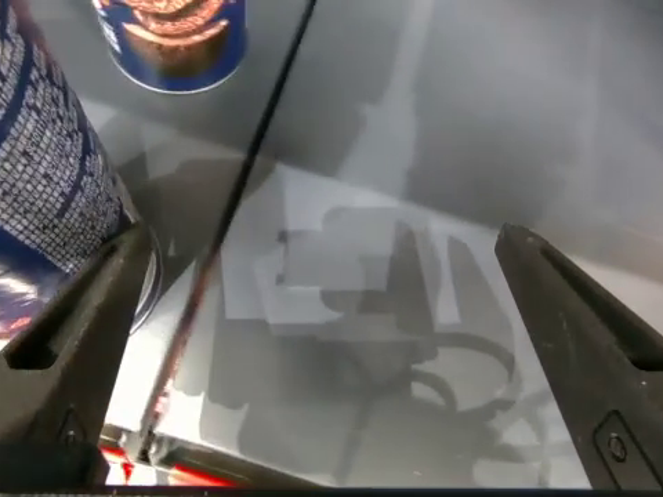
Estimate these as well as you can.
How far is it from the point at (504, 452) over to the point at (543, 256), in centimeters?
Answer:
12.7
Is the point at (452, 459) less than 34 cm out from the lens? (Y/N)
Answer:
Y
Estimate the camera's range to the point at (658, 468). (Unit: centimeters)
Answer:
7.2
